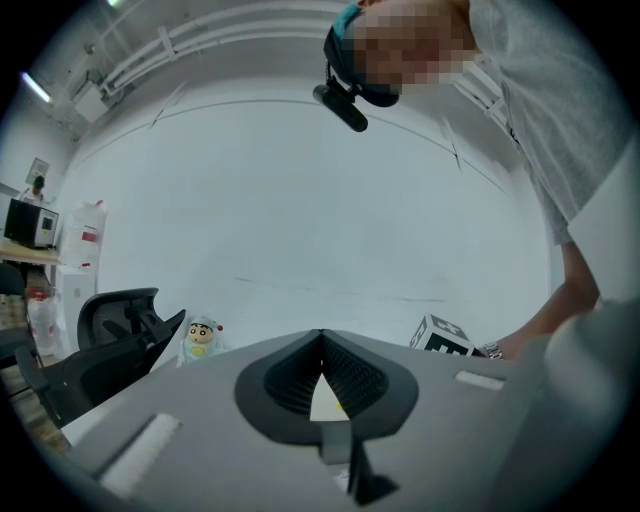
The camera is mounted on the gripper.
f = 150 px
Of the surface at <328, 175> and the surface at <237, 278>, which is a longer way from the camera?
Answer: The surface at <328, 175>
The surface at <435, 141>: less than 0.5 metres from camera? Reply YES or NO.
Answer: NO
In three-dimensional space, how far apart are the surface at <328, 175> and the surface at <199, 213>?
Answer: Roughly 0.624 metres
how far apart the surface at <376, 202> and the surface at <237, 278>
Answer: Roughly 0.697 metres
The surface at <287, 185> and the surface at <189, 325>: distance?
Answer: Roughly 0.769 metres
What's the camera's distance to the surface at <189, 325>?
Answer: Roughly 0.512 metres
